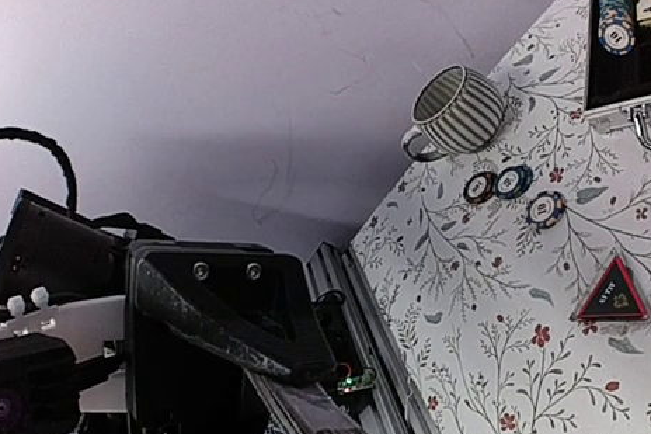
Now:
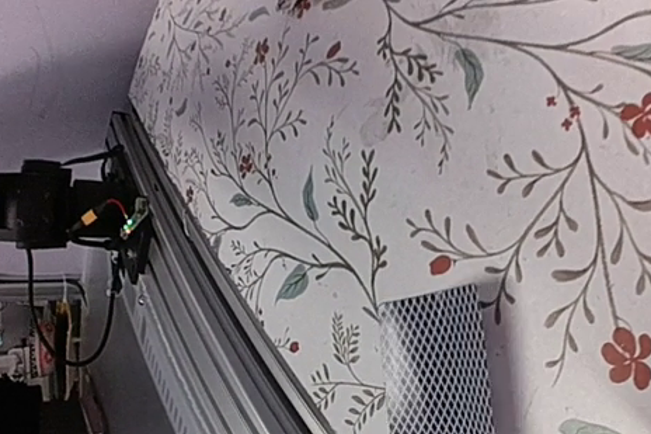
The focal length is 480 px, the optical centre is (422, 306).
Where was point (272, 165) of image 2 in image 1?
out of view
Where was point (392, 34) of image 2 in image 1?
out of view
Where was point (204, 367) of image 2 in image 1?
out of view
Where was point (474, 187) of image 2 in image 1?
out of view
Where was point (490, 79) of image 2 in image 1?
out of view
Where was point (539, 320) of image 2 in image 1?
out of view
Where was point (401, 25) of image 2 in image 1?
out of view
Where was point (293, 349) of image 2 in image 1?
out of view
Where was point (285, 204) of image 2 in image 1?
out of view
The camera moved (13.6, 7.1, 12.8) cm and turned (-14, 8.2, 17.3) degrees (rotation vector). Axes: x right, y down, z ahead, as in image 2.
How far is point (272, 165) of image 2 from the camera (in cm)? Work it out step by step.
Same point in image 1: out of view, so can't triangulate
Depth by eye ≈ 25.4 cm
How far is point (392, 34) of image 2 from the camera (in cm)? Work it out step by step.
Same point in image 1: out of view, so can't triangulate
Depth by eye ≈ 19.3 cm
